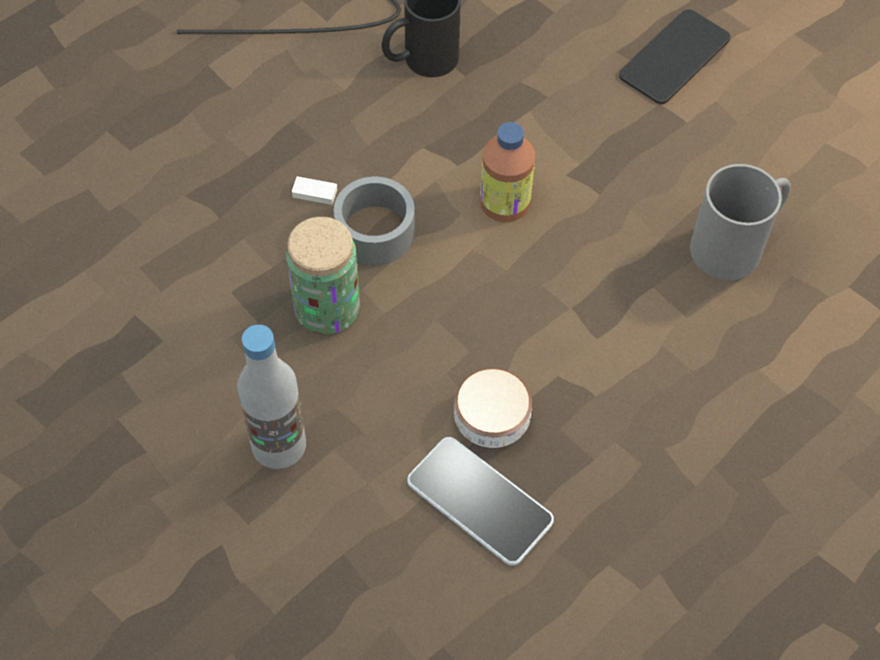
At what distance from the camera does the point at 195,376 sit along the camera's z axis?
1.62 m

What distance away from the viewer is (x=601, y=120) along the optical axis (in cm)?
180.7

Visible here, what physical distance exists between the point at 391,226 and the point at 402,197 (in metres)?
0.05

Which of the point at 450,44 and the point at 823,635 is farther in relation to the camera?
the point at 450,44

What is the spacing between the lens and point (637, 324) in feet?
5.43

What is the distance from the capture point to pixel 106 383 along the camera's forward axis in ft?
5.28

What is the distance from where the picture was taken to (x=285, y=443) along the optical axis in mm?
1512

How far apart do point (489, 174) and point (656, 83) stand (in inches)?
12.03

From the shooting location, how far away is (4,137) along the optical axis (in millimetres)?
1786

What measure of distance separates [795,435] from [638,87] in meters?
0.51

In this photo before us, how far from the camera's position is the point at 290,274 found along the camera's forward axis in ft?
5.14

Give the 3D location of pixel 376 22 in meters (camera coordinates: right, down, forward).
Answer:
(-0.083, -0.402, 1.880)

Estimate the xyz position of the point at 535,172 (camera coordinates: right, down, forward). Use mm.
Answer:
(118, -194, 1766)

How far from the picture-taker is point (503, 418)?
1.55m

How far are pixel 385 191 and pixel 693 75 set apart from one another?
1.447 ft

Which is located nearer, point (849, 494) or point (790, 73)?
point (849, 494)

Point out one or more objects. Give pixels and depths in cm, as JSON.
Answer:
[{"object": "block", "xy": [314, 190], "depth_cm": 173.4}, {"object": "phone", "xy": [675, 56], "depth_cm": 185.2}]
